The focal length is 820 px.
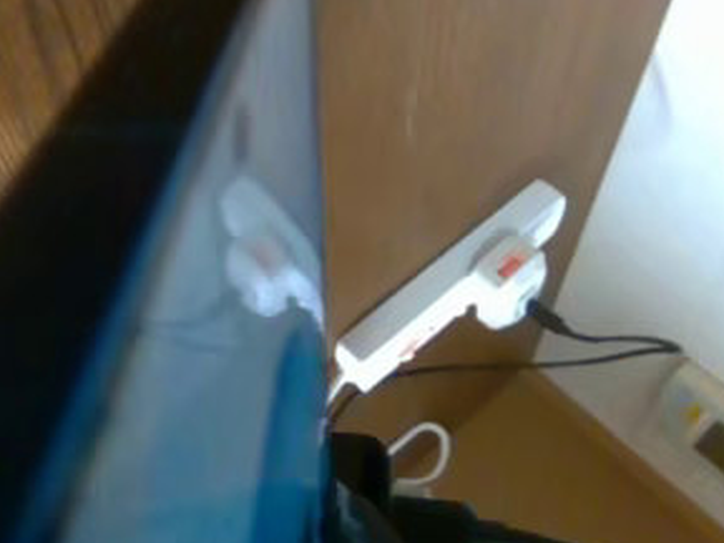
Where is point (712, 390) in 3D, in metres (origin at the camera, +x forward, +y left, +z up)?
(0.846, -0.337, -0.116)

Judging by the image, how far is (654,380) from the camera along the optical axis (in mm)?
909

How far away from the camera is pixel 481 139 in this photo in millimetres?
520

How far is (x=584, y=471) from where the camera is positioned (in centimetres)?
100.3

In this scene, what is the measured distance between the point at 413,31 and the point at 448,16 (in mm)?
25

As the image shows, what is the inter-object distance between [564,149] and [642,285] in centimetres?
24.9

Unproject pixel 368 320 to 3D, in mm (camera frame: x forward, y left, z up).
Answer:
(572, -2, -34)

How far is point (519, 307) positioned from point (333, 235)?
0.655 ft

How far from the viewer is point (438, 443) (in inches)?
38.30

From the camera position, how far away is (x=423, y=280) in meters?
0.588

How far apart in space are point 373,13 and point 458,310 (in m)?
0.307

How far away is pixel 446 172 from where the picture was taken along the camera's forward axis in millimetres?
514

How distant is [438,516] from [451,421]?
0.764 m

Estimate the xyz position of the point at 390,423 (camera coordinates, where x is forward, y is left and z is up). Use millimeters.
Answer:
(795, -25, -145)

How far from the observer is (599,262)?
853 mm

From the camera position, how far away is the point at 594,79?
58.9cm

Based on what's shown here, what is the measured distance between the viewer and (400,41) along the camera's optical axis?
0.383 metres

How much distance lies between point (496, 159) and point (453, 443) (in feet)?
1.769
